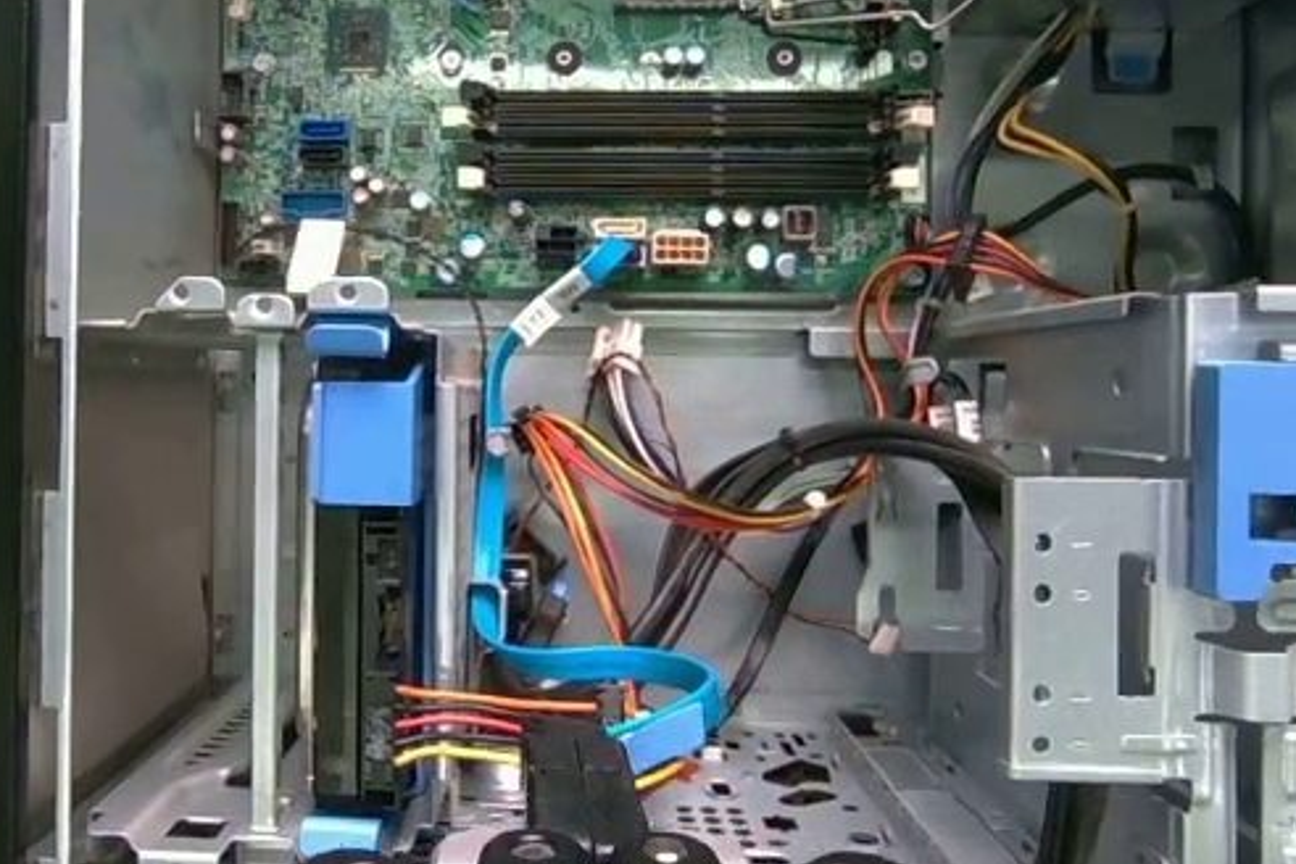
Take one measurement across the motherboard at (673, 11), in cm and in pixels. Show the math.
Physical span ≈ 24.3 cm
Edges: (225, 11), (946, 11)
Apparent span = 946 − 225 = 721 px
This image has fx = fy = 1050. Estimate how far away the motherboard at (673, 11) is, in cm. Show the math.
Distance = focal length × physical span ÷ apparent span = 1050 × 24.3 ÷ 721 = 35.4 cm
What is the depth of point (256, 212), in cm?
36.5
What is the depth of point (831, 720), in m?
0.361
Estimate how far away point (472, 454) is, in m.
0.292
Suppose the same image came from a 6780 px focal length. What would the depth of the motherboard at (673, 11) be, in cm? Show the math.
Distance = focal length × physical span ÷ apparent span = 6780 × 24.3 ÷ 721 = 228.5 cm
